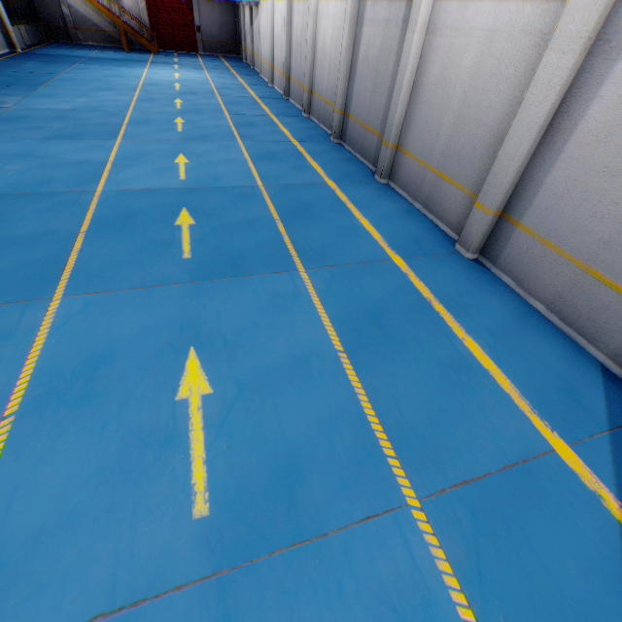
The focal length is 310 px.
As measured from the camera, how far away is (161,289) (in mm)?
5105

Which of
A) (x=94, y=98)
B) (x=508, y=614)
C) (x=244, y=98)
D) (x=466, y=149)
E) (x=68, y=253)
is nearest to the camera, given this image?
(x=508, y=614)

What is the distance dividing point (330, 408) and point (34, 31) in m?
38.1

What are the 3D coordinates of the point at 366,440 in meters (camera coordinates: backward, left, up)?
(-3.55, -0.64, -1.48)

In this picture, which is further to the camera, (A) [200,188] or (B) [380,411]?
(A) [200,188]

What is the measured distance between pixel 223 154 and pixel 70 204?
16.1ft

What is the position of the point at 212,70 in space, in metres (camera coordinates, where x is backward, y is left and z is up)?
(-23.05, 7.31, 17.83)

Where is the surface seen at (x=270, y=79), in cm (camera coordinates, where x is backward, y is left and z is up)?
(-1995, 259, 1487)

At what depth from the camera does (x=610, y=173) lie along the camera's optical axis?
4316 millimetres

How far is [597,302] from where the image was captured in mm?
4695

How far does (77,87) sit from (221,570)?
68.4 ft

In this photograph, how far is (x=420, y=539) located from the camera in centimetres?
290

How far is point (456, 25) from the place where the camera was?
635 centimetres

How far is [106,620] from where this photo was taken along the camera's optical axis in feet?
7.72

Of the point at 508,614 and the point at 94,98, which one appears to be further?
the point at 94,98

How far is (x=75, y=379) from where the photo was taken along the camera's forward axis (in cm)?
378

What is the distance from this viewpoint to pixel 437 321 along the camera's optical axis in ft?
16.9

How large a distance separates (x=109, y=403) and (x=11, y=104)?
15.5m

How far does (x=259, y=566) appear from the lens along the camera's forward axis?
266 cm

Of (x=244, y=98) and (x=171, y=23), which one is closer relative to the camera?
(x=244, y=98)

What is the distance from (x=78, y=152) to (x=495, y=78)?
423 inches

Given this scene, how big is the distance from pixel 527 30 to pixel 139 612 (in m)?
8.85

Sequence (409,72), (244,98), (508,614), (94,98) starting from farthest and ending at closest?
(244,98) > (94,98) > (409,72) > (508,614)
